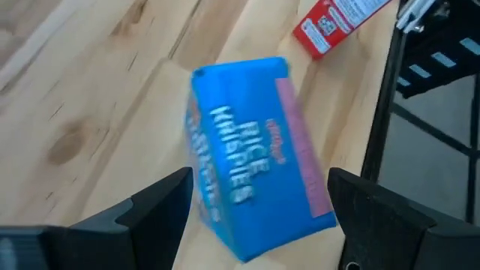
From the fingertips, the distance to the blue cereal box located at (x=264, y=202) comes to 2.5 cm.
To center on the red box located at (x=335, y=17), the arm must translate right.
Moving straight along its axis, the tool tip reaches the level of the red box located at (x=335, y=17) after 14.3 cm.
